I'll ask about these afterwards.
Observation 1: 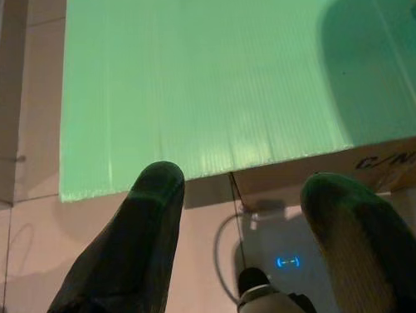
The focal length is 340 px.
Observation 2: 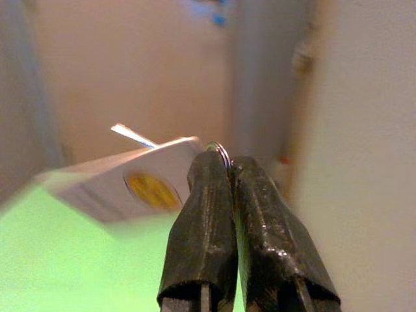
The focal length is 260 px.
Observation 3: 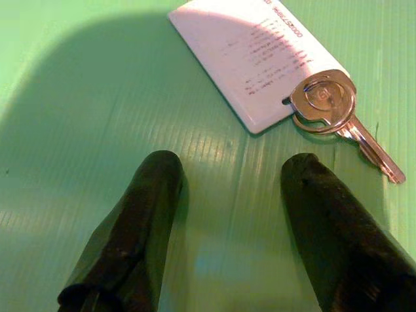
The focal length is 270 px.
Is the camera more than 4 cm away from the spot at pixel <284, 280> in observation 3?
Yep

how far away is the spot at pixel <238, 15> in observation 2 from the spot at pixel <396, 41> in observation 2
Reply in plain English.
The 3D distance between the spot at pixel <396, 41> in observation 2 and the spot at pixel <238, 15> in observation 2 comes to 84.5 cm.

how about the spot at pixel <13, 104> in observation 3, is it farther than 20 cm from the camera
Nope

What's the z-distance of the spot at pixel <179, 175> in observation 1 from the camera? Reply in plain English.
The spot at pixel <179, 175> in observation 1 lies at roughly 10.0 cm from the camera.

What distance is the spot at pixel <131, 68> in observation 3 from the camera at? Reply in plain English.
The estimated depth of the spot at pixel <131, 68> in observation 3 from the camera is 12.8 cm.

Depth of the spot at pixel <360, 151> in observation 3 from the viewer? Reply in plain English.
The estimated depth of the spot at pixel <360, 151> in observation 3 from the camera is 10.3 cm.

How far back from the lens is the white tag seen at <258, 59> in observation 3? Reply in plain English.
The white tag seen at <258, 59> in observation 3 appears at a camera distance of 11.7 cm.

